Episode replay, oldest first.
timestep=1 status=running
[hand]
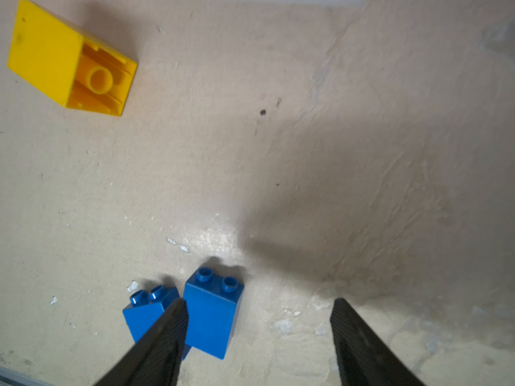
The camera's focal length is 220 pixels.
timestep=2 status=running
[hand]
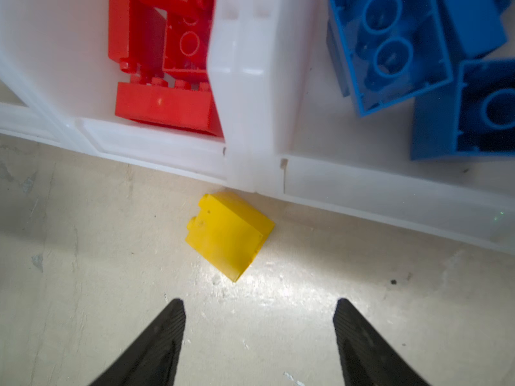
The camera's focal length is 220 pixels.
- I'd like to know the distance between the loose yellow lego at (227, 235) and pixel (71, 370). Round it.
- 9 inches.
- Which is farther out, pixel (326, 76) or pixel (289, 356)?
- Pixel (289, 356).
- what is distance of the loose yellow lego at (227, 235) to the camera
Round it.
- 5 inches.
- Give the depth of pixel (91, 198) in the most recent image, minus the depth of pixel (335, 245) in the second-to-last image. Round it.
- 3 inches.
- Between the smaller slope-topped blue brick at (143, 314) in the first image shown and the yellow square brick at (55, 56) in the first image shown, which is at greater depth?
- The smaller slope-topped blue brick.
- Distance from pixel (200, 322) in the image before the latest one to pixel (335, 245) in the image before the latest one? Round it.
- 3 inches.
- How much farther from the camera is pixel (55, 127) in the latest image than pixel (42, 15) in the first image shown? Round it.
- 1 inch.
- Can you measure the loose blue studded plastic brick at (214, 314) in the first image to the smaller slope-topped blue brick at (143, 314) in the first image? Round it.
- 2 inches.
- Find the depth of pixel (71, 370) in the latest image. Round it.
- 8 inches.
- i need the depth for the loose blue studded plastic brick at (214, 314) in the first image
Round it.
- 5 inches.
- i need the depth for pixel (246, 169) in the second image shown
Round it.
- 4 inches.
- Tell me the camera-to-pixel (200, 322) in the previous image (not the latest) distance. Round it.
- 5 inches.
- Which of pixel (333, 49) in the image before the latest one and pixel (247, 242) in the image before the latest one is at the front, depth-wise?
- Pixel (333, 49) in the image before the latest one.
